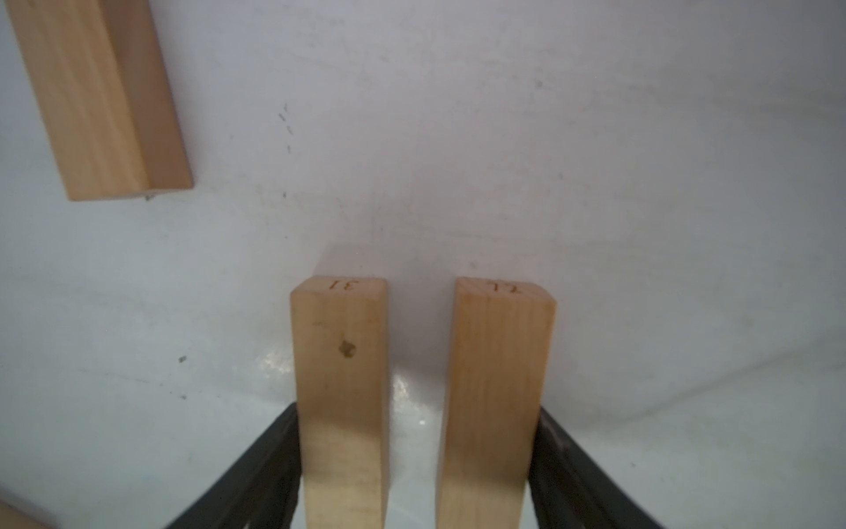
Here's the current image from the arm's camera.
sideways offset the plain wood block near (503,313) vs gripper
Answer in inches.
Close to 0.9in to the right.
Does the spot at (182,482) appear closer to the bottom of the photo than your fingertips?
Yes.
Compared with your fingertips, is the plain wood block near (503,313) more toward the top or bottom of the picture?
The plain wood block near (503,313) is closer to the top edge than the fingertips.
